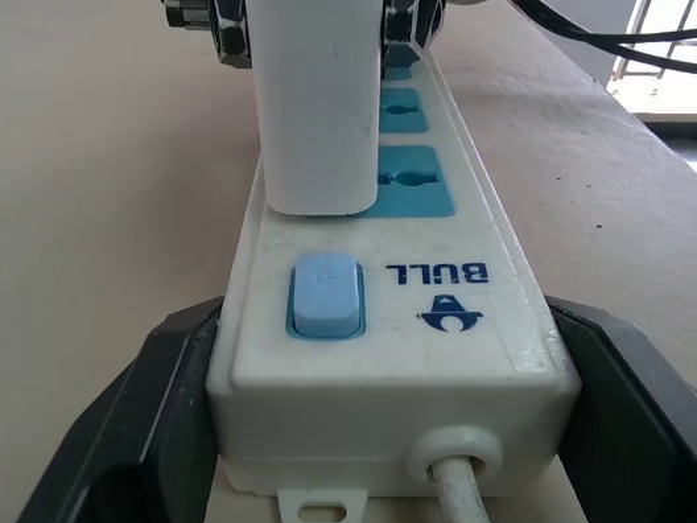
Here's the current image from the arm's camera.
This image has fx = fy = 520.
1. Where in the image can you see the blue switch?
column 324, row 297
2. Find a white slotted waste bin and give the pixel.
I'd need a view that shows the white slotted waste bin, and this one doesn't.
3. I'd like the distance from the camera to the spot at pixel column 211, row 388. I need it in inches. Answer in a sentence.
The depth is 3 inches.
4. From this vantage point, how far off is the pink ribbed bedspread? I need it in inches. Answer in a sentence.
I can't answer that: there isn't a pink ribbed bedspread in the photo.
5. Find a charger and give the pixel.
column 310, row 82
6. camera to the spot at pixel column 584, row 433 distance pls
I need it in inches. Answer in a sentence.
It's roughly 3 inches from the lens.
